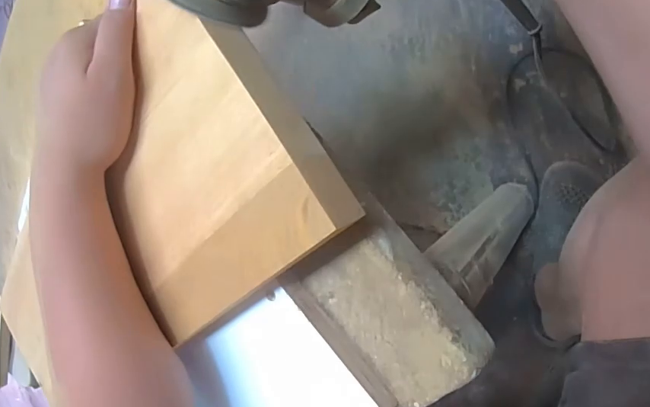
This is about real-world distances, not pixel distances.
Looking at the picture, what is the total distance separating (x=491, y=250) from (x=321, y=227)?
24.9cm

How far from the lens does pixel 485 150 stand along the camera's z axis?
71.1 centimetres

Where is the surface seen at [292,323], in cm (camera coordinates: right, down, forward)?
(-2.1, 7.7, 29.6)

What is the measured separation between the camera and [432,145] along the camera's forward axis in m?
0.75

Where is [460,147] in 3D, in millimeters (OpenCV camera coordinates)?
(216, -94, 734)

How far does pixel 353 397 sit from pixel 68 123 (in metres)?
0.25

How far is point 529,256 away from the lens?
0.70 m

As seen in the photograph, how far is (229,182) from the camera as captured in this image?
0.832 feet

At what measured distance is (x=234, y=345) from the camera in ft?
1.09

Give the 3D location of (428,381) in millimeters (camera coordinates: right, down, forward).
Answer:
(65, 111, 274)

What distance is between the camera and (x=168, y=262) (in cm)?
29.7

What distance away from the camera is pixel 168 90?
263mm

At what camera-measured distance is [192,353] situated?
35.6cm

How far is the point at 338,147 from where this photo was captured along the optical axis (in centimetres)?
83.3
